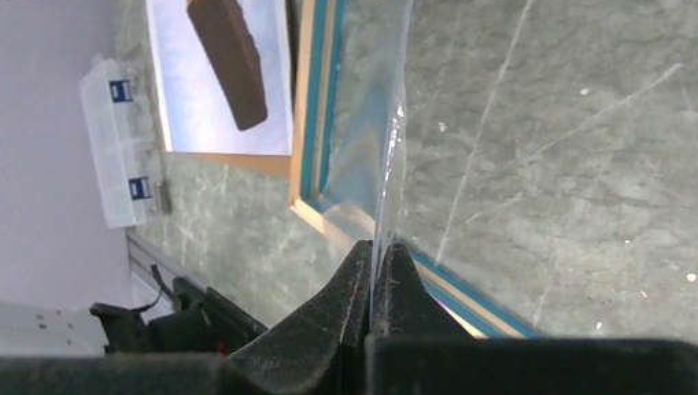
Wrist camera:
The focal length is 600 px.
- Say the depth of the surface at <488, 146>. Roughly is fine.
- 326 millimetres
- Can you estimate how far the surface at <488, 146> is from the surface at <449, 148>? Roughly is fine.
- 31 millimetres
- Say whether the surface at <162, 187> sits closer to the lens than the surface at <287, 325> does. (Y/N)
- N
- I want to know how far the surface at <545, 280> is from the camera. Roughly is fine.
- 310 millimetres
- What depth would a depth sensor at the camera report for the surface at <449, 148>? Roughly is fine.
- 351 millimetres
